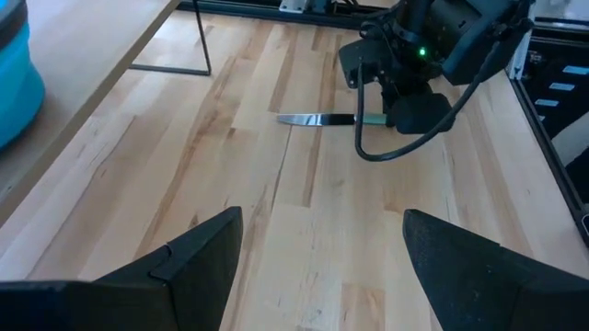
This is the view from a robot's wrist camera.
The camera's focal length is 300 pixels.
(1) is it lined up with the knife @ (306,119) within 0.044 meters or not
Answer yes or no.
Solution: Yes.
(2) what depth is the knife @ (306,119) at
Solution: Its depth is about 0.445 meters.
